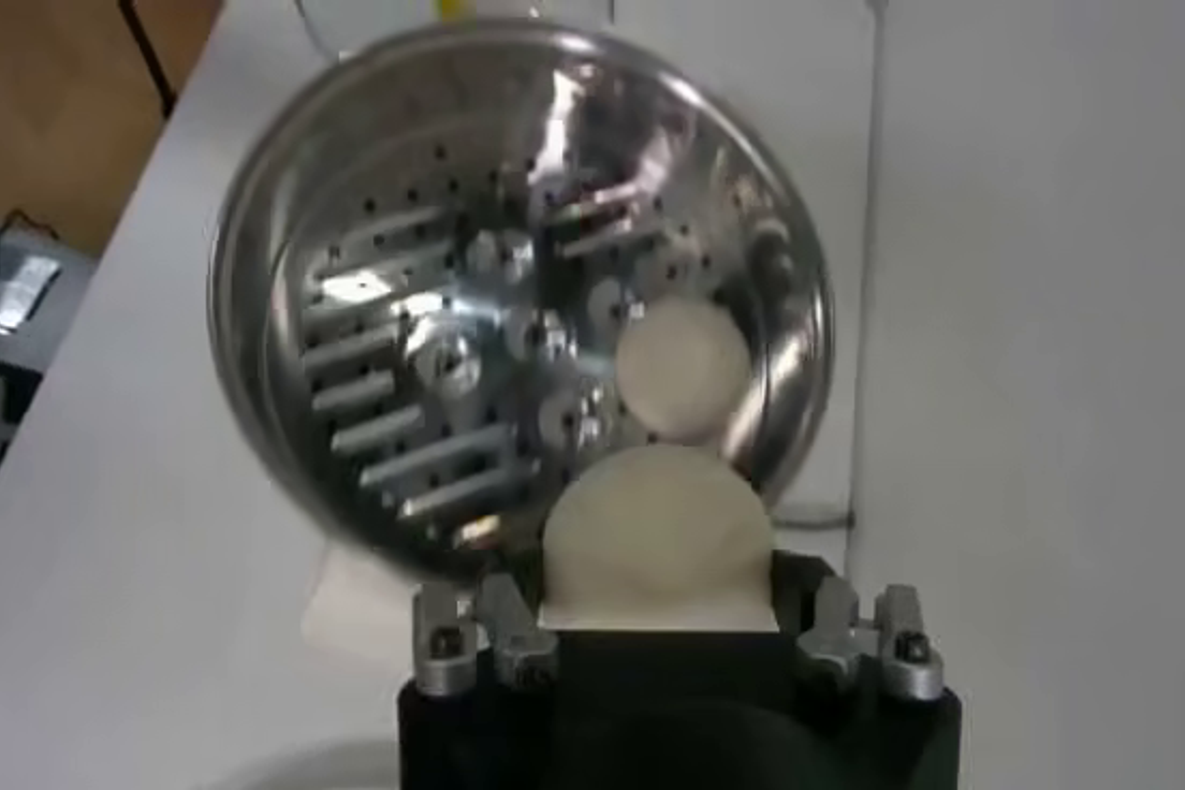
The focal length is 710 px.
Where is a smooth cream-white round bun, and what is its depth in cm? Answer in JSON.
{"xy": [660, 524], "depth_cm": 22.1}
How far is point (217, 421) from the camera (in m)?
0.487
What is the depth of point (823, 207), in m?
0.660
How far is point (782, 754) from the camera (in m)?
0.124
